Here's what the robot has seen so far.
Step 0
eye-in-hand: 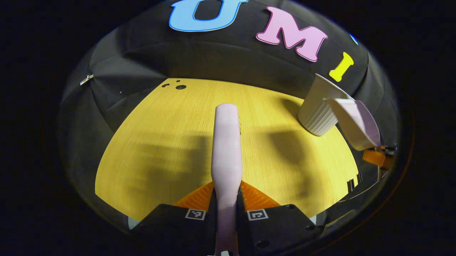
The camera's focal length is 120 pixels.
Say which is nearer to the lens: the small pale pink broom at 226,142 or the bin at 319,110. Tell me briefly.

The small pale pink broom is nearer.

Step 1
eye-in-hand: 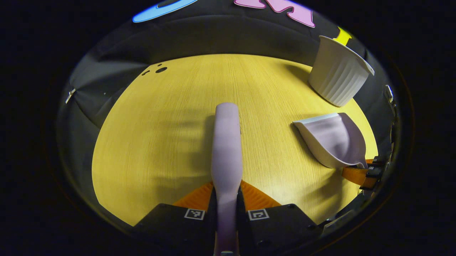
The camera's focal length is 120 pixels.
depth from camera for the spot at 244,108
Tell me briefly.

About 8.9 in from the camera.

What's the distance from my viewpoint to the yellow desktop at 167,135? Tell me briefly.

Somewhere near 7.6 in.

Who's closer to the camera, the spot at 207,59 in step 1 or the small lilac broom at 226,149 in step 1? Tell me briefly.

The small lilac broom at 226,149 in step 1, by the look of it.

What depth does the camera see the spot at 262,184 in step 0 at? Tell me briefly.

Close to 9.0 in.

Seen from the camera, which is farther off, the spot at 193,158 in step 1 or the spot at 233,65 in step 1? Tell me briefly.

It's the spot at 233,65 in step 1.

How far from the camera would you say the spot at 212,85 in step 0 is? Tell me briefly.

The spot at 212,85 in step 0 sits about 20.7 in away.

